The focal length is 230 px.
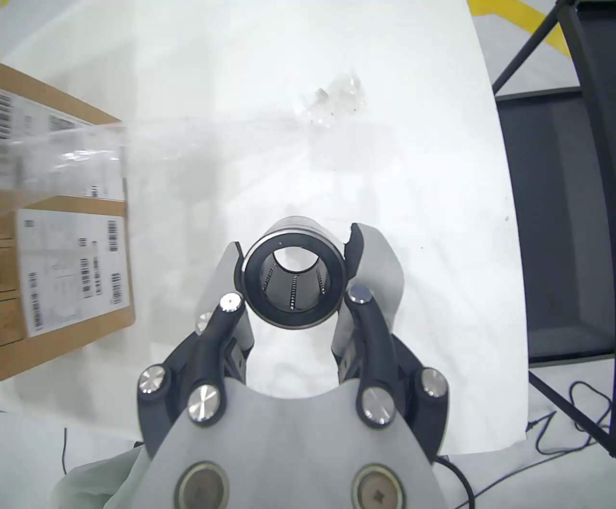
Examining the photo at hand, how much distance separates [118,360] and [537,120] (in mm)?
1134

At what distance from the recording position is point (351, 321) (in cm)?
8.2

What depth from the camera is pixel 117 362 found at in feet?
0.895

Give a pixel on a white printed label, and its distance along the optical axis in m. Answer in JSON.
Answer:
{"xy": [72, 271], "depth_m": 0.200}

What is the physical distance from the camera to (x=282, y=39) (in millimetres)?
215

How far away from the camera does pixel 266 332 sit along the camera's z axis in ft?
0.751

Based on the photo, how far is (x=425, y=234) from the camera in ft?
0.634

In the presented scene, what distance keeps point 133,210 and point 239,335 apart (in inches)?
9.98

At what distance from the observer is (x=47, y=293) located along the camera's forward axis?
179mm

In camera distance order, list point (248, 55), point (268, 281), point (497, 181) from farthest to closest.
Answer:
point (248, 55)
point (497, 181)
point (268, 281)

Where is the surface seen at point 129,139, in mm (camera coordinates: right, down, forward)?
(-195, -123, 258)

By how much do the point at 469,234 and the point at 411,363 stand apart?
0.165 metres

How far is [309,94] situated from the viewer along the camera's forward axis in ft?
0.696

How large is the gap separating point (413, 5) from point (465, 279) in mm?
251

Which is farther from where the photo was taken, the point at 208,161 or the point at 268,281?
the point at 208,161

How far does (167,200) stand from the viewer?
25.1cm

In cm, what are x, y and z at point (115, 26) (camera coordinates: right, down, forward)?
(-22.7, -27.6, 25.7)

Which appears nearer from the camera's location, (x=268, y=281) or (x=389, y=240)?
(x=268, y=281)
